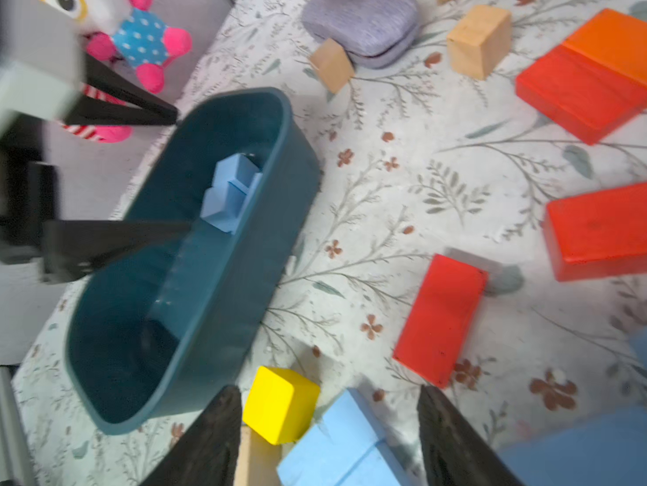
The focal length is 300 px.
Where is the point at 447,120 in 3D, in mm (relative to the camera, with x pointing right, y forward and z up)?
(92, 215, 85)

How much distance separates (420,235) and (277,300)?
118mm

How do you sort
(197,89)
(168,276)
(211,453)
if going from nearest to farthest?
(211,453)
(168,276)
(197,89)

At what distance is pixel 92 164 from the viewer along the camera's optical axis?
502 millimetres

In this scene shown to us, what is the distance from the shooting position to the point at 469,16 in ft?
0.662

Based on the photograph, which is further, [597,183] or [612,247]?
[597,183]

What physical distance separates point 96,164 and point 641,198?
2.146ft

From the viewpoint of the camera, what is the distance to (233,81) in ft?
1.391

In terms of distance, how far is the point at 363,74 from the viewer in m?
0.283

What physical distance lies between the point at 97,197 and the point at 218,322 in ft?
1.564

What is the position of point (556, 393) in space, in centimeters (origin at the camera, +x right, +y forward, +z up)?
(10.6, 13.3, -6.3)

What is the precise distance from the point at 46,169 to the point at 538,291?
0.883 feet

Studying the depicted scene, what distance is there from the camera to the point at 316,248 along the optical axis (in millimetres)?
236

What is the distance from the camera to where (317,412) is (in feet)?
0.613

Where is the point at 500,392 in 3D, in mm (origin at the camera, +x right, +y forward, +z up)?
(87, 143, -68)

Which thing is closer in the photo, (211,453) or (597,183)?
(211,453)

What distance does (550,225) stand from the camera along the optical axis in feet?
0.443

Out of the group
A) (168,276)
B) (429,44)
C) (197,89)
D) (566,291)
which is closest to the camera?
(566,291)

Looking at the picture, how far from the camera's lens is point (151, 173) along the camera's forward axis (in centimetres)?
29.1

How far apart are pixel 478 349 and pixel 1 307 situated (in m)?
0.651

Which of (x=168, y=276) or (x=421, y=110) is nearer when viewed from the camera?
(x=421, y=110)

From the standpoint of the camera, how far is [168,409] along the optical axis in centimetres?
18.3

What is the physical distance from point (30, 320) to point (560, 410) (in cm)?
68.5
